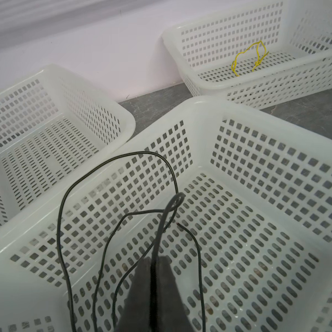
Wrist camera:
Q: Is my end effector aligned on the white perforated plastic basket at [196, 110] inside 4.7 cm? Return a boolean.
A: false
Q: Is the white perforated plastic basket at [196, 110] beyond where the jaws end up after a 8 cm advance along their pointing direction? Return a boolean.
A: true
